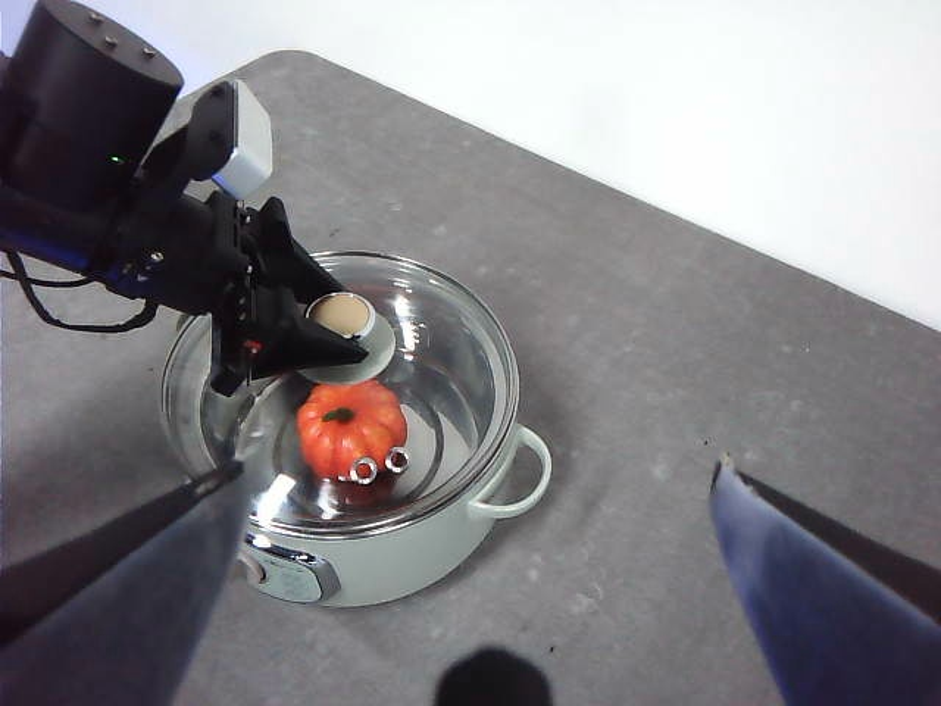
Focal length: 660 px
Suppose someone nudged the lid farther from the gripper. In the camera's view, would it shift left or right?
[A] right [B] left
[B] left
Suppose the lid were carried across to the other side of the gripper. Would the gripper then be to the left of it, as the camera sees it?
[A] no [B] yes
[B] yes
